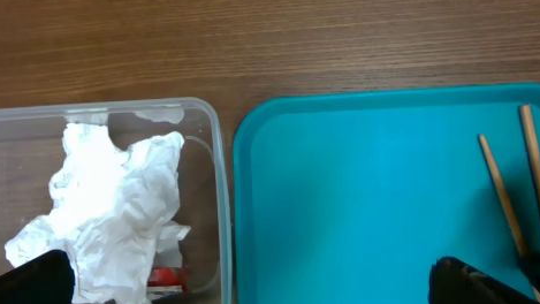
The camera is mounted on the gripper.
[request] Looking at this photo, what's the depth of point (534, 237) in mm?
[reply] 341
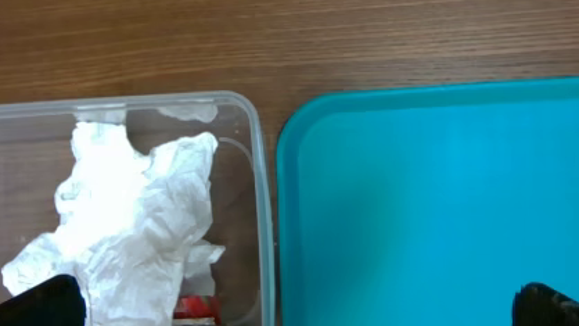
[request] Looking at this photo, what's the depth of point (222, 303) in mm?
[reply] 359
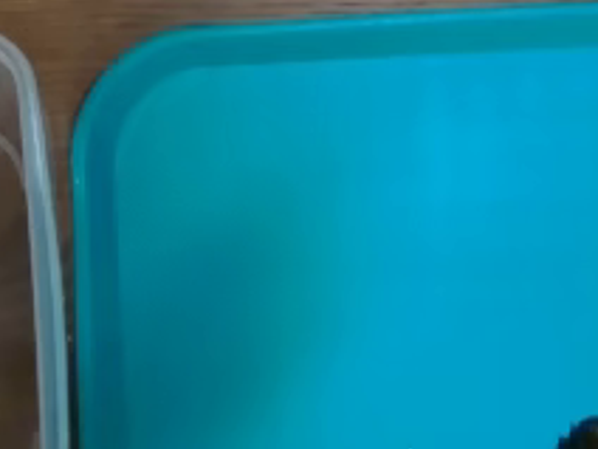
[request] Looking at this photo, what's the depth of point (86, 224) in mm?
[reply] 339
